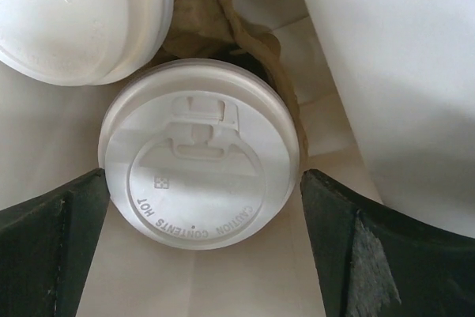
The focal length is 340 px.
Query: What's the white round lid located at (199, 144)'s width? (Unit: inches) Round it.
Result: 3 inches
